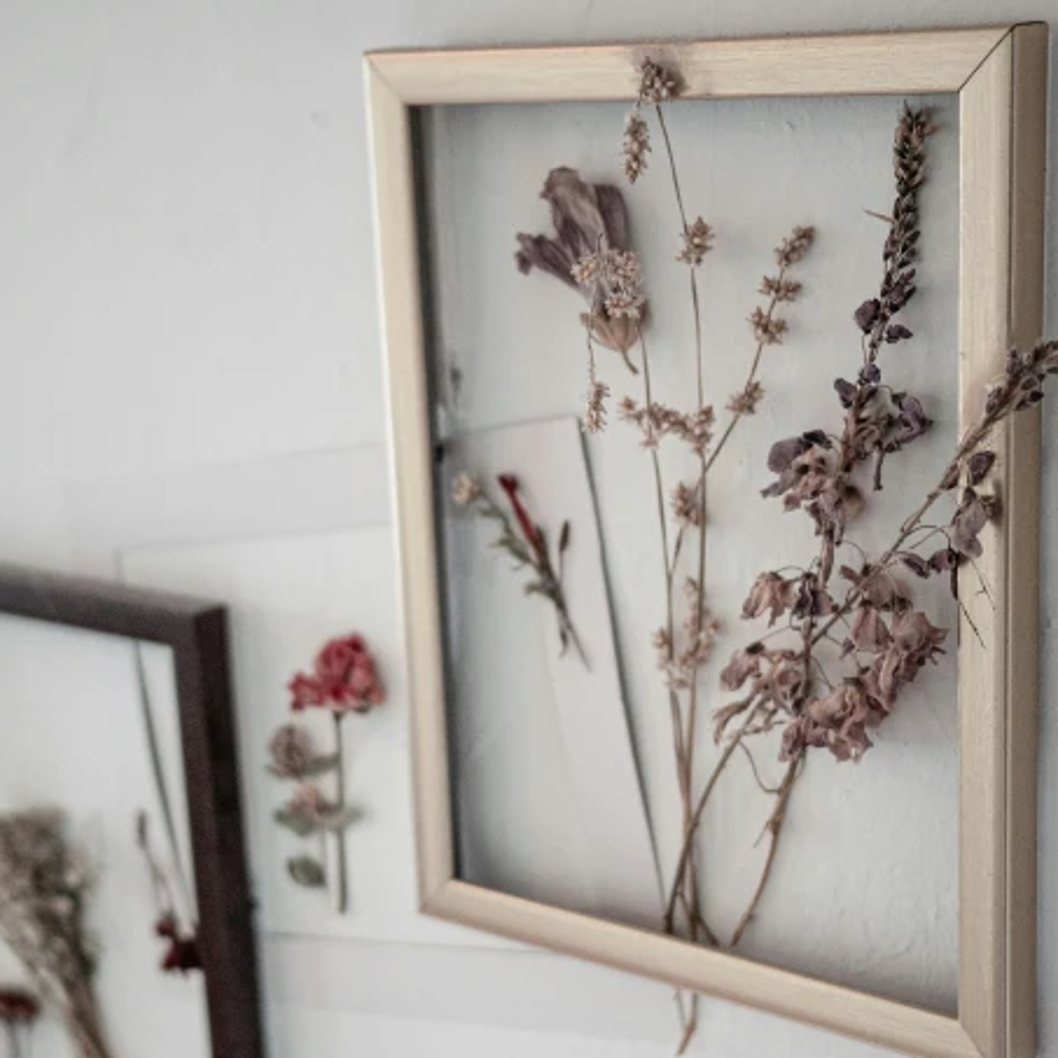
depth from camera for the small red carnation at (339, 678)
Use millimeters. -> approximately 965 mm
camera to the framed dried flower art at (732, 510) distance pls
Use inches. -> approximately 33.9 in
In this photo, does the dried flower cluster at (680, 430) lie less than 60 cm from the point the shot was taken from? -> nope
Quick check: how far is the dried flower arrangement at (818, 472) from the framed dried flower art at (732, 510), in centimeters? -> approximately 4.4 cm
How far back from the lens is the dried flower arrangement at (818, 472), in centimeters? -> approximately 82.3 cm
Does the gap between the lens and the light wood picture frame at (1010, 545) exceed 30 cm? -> yep
